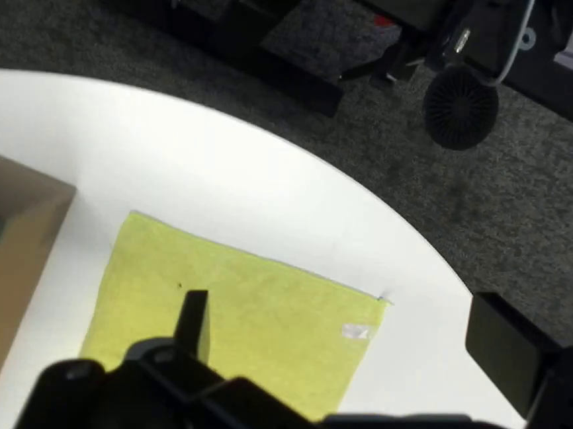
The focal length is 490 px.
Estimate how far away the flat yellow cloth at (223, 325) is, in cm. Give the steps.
Actual size ≈ 31.0 cm
Endpoints: (101, 283), (355, 371)
Apparent size = √((355 - 101)² + (371 - 283)²) = 269 px
Distance from the camera = focal length × actual size / apparent size = 490 × 31.0 / 269 = 56.5 cm
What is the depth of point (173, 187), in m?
0.501
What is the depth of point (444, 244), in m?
1.441
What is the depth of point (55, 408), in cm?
9.6
